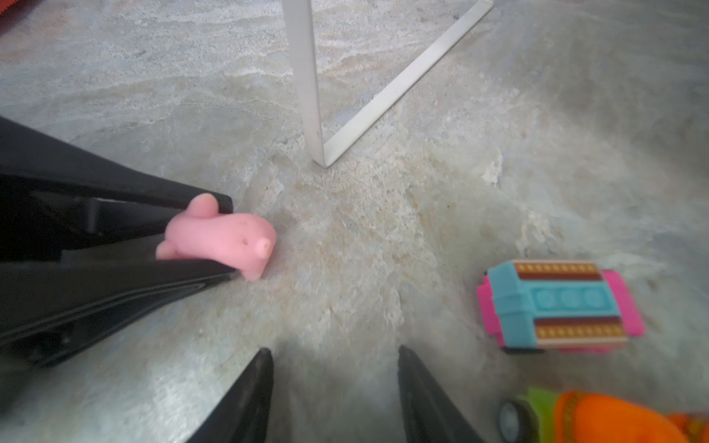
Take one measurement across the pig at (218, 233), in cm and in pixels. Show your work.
Actual size ≈ 4.1 cm
Opposite edges: (168, 222), (274, 247)
Size in pixels = √((274 − 168)² + (247 − 222)²) = 109 px
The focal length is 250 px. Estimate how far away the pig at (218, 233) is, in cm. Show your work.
Distance from the camera = focal length × actual size ÷ size in pixels = 250 × 4.1 ÷ 109 = 9.4 cm
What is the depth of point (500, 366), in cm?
9.9
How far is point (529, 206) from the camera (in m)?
0.128
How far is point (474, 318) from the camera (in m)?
0.106
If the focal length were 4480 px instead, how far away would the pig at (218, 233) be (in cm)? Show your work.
Distance from the camera = focal length × actual size ÷ size in pixels = 4480 × 4.1 ÷ 109 = 168.5 cm
